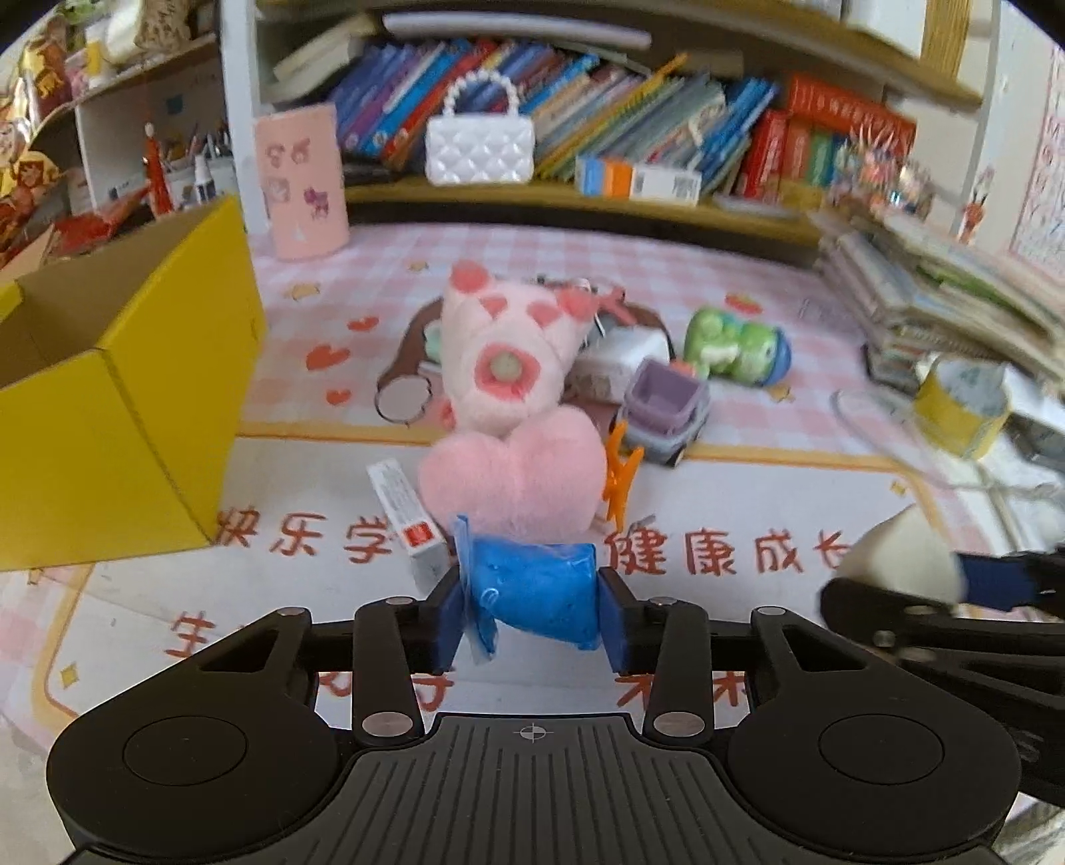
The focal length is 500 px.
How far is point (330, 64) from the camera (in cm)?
41.4
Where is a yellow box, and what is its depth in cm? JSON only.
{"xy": [131, 346], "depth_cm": 14.2}
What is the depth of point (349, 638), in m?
0.088
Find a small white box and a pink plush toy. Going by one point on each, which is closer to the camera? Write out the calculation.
Small white box: at (423, 541), depth: about 18.5 cm
Pink plush toy: at (512, 341), depth: about 22.9 cm
Depths: 18.5 < 22.9
Closer: small white box
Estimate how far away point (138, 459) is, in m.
0.158
